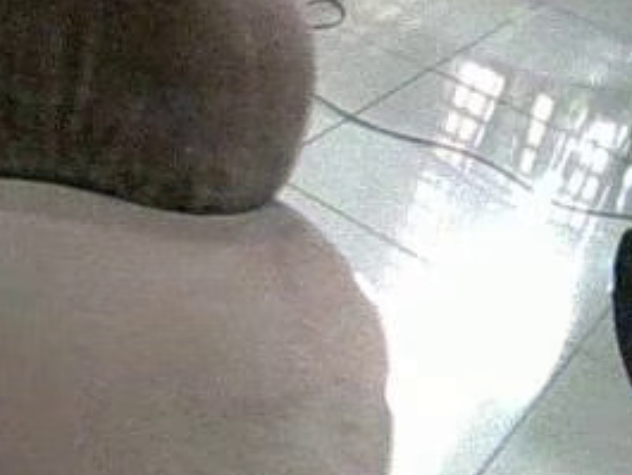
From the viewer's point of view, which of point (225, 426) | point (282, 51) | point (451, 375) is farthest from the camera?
point (451, 375)

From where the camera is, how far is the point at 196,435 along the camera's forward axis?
2.046 ft

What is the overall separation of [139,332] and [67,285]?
2.90 inches

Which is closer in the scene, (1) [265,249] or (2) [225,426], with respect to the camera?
(2) [225,426]

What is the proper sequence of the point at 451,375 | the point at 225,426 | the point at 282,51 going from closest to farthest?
the point at 225,426, the point at 282,51, the point at 451,375

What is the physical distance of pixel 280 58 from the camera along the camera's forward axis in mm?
785

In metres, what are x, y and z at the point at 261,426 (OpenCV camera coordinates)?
(-0.037, 0.124, 0.645)

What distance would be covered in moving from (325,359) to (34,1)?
1.205 ft

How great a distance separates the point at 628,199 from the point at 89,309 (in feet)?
3.765

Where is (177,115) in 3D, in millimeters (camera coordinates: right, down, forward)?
(-115, -101, 795)

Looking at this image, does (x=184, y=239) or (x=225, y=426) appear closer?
(x=225, y=426)

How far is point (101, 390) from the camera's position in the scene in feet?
2.064

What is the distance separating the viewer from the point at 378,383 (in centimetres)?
74.3

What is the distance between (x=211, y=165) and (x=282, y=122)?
7.1 centimetres

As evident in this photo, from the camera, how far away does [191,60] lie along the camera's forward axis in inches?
30.46

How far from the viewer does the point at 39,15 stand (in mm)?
763

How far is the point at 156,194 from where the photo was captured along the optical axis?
833 millimetres

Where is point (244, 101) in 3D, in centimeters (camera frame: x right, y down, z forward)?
(-5.9, -11.2, 78.9)

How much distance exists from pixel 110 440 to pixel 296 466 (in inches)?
4.79

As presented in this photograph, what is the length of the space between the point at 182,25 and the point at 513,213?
0.897 metres

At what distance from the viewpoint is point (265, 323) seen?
73.5 cm

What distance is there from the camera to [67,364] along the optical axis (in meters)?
0.642
